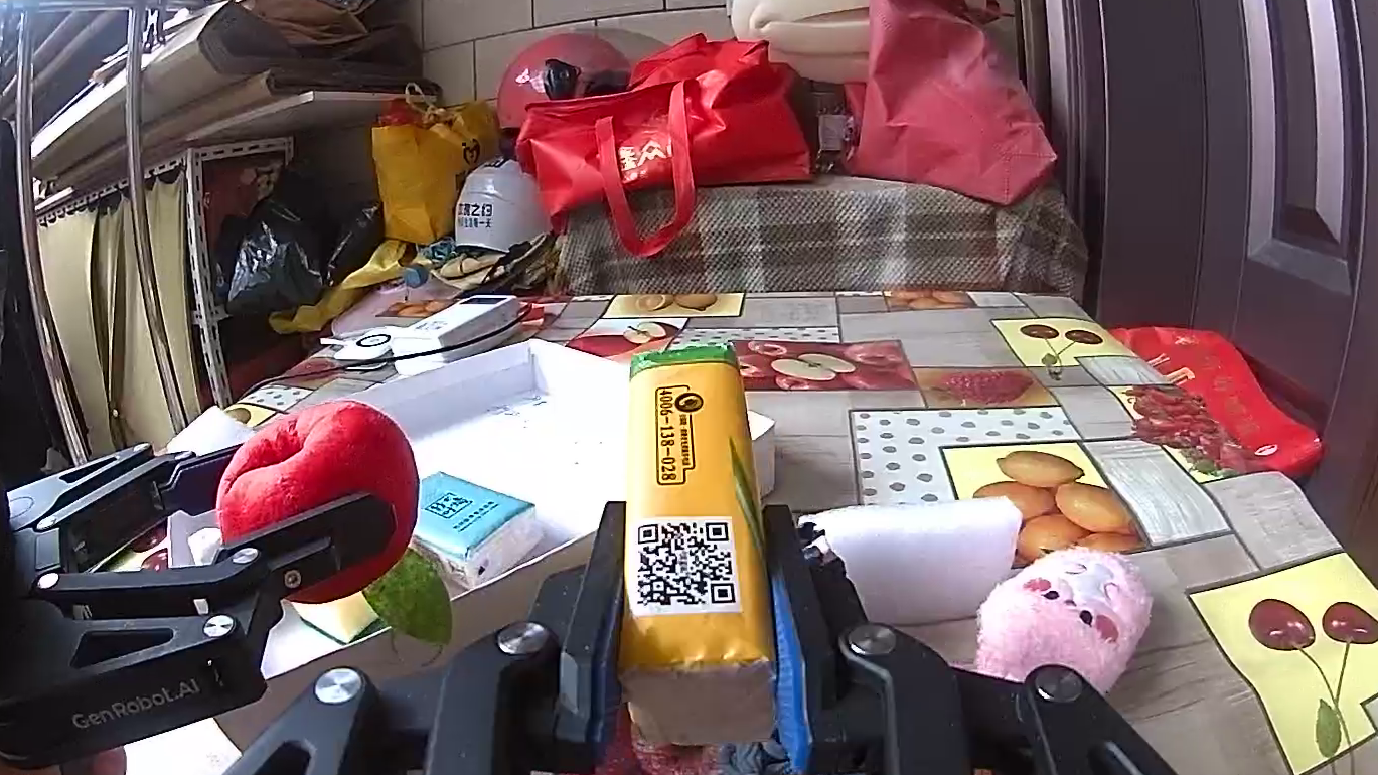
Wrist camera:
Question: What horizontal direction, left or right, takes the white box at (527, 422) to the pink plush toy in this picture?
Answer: Right.

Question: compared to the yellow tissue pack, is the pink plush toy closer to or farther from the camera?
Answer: Farther.

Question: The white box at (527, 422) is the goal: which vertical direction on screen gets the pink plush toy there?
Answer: Up.

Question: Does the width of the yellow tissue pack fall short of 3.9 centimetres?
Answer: Yep.

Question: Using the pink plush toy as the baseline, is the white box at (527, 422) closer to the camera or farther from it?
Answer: Farther.

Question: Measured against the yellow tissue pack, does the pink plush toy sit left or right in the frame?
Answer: Right.

